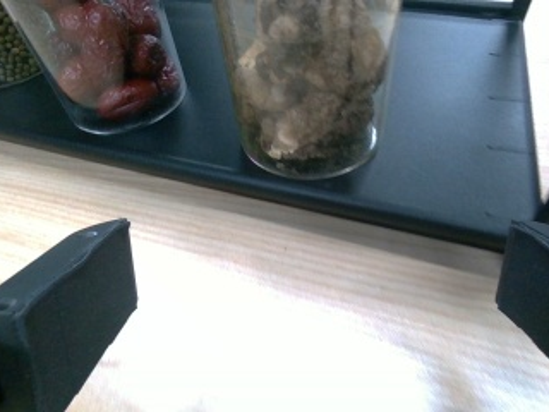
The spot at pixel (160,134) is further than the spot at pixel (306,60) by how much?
About 2.3 in
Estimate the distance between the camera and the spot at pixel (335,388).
About 4.3 in
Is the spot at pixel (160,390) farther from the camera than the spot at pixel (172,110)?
No
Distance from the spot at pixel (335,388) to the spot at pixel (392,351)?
About 0.8 in
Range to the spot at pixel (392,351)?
About 4.5 in
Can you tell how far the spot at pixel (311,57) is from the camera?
About 4.8 in
